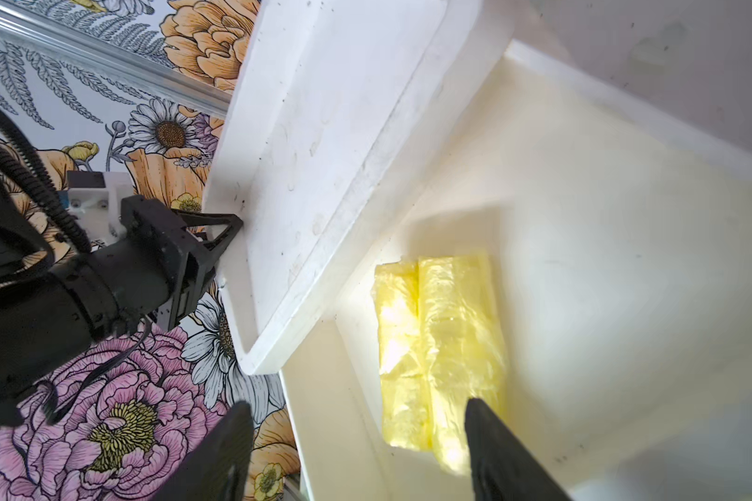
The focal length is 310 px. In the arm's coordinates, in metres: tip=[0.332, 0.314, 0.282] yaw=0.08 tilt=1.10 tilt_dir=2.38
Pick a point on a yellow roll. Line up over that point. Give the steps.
Yellow roll: at (463, 344)
Where the gripper would land: (527, 379)
Error right in the picture ≈ -0.018 m
Error up in the picture ≈ 0.014 m
Picture right, in the arm's axes = (cos(yaw), sin(yaw)) = (cos(0.08), sin(0.08)) = (0.997, 0.080)
Picture up, in the arm's axes = (-sin(yaw), cos(yaw)) = (-0.080, 0.997)
Move = error right × picture right + error up × picture up = -0.018 × (0.997, 0.080) + 0.014 × (-0.080, 0.997) = (-0.019, 0.013) m
Target = tip + move = (0.332, 0.314) + (-0.019, 0.013) = (0.313, 0.327) m
Distance to move = √((-0.019)² + 0.013²) = 0.023 m
Lined up before moving (within 0.02 m)? 0.023 ≥ 0.02, so no
